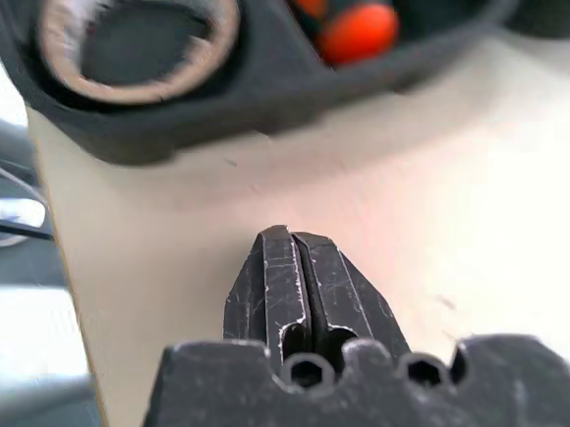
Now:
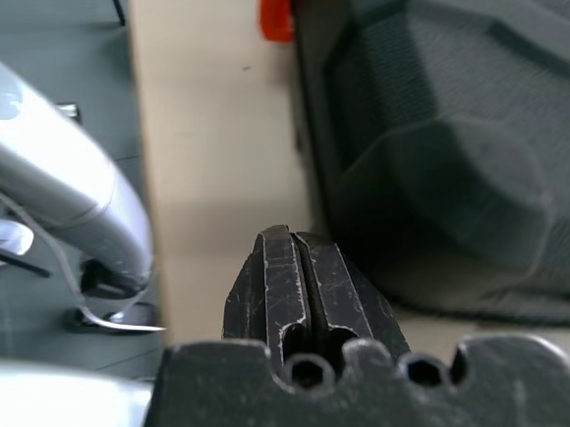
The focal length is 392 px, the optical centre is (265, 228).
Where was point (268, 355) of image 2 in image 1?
on the gripper
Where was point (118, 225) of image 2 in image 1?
hidden
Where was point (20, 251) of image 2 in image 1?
[35, 224]
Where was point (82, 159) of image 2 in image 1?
hidden
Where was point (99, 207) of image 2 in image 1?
hidden
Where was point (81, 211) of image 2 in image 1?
hidden
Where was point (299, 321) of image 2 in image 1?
on the gripper
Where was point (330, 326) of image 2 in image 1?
on the gripper
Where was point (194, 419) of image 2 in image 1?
on the gripper
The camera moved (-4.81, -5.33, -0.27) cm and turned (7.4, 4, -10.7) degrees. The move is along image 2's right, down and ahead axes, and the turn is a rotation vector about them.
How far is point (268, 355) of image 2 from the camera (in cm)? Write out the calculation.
Same point in image 1: it moves with the camera, so can't triangulate
Depth by eye ≈ 5.2 cm
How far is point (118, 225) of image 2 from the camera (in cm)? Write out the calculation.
Same point in image 1: hidden, so can't triangulate
Depth by eye ≈ 41.3 cm
